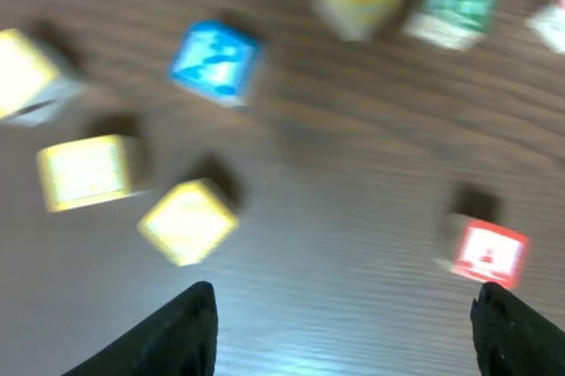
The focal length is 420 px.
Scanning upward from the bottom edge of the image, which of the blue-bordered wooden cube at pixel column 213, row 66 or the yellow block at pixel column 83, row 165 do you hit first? The yellow block
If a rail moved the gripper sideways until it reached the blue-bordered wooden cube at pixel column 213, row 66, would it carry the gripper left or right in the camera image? Left
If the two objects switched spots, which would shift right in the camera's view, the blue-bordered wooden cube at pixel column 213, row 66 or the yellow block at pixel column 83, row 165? The yellow block
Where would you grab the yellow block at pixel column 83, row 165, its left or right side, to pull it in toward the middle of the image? Right
